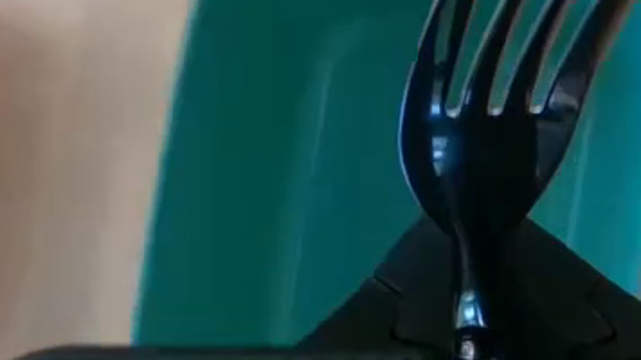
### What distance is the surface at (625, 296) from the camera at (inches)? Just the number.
2.6

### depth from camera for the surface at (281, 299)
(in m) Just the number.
0.245

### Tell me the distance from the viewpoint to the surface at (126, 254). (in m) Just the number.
0.270

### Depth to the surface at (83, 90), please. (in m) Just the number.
0.272

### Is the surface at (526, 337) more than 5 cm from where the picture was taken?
yes

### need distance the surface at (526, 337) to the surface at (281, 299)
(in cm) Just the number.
18.2

